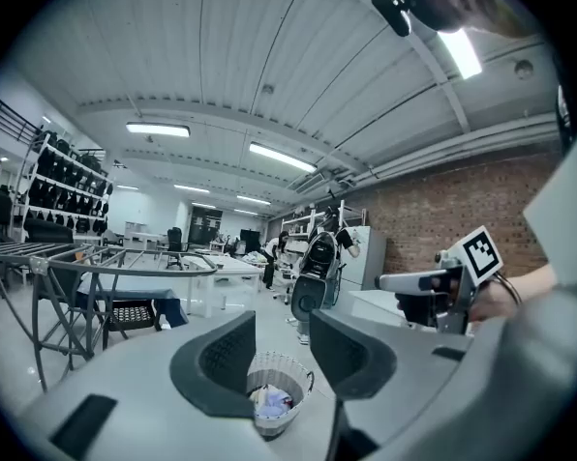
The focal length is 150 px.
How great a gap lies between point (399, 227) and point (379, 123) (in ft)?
5.35

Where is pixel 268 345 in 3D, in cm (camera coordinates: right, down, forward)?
(-20.3, 121.9, 127.9)

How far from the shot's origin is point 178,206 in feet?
14.44

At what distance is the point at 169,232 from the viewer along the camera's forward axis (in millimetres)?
3298

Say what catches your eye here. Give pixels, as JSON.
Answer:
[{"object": "clothes", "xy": [272, 404]}, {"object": "basket", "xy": [281, 423]}]

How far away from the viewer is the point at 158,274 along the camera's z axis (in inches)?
14.74

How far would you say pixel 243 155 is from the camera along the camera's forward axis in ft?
9.98

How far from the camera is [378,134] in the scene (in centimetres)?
186.8

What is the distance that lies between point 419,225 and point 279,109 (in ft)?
8.69

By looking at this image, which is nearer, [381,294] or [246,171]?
[381,294]

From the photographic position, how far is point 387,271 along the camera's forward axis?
2134mm

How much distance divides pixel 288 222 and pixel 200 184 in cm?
331.5

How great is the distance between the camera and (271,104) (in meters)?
1.68

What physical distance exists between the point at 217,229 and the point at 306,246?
3.54 metres

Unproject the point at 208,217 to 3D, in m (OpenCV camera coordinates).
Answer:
(-2.968, -0.492, 5.010)

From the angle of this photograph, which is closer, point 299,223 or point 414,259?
point 414,259

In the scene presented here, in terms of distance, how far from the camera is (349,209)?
2586 millimetres

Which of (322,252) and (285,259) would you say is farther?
(285,259)
